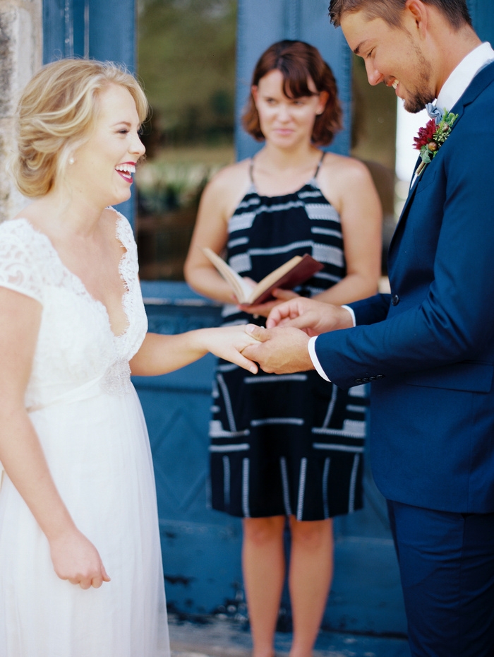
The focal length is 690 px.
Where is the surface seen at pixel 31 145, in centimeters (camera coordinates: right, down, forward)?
(-56, -47, 177)

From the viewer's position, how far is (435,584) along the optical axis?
5.78ft

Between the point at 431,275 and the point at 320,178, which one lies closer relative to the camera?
the point at 431,275

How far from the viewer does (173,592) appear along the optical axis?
10.9 feet

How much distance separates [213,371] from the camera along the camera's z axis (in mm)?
3223

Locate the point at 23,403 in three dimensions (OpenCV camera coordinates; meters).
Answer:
(-0.53, 0.18, 1.62)

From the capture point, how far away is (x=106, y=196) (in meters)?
1.85

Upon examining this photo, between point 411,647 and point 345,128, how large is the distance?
207 cm

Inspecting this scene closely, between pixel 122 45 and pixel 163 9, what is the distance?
30 cm

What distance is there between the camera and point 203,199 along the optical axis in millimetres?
2939

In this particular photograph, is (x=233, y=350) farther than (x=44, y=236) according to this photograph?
Yes

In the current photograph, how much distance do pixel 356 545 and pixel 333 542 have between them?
11cm

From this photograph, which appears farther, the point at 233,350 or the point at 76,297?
the point at 233,350

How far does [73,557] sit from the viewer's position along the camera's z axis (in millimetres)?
1612

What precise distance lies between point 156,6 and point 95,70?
1.71 meters

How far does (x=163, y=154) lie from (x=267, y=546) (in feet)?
6.99

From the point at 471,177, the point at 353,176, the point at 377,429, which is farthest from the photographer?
the point at 353,176

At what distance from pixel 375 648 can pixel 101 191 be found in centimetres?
235

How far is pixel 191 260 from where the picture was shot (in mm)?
2945

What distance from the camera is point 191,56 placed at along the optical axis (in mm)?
3420

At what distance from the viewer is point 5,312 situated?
1574 millimetres

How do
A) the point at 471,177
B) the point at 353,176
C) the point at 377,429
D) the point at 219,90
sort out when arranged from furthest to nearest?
the point at 219,90
the point at 353,176
the point at 377,429
the point at 471,177

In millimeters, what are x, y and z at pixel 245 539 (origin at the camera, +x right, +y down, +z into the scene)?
(-4, 876, 2854)
